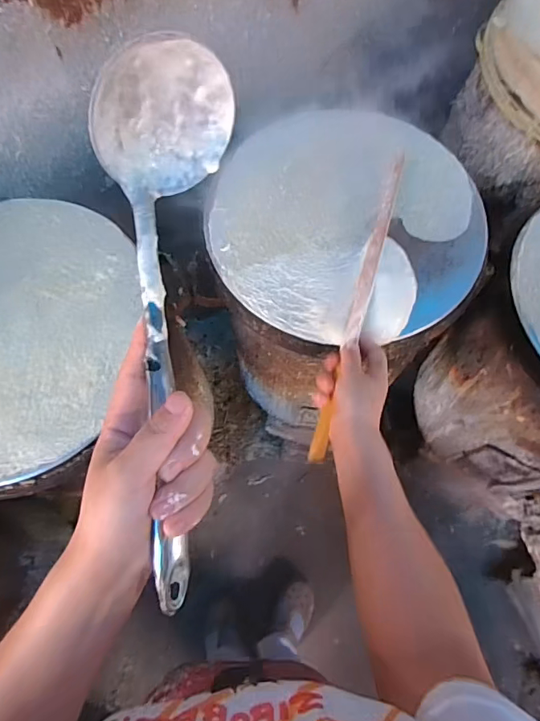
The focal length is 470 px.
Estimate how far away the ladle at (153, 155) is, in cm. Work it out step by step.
Edges: (168, 32), (168, 616)
True span ≈ 36.0 cm
Span in the image = 616 − 32 = 584 px
Distance from the camera = focal length × true span ÷ span in the image = 470 × 36.0 ÷ 584 = 29.0 cm
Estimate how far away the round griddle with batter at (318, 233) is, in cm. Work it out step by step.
Edges: (204, 230), (488, 231)
True span ≈ 37.4 cm
Span in the image = √((488 − 204)² + (231 − 230)²) = 284 px
Distance from the camera = focal length × true span ÷ span in the image = 470 × 37.4 ÷ 284 = 61.9 cm
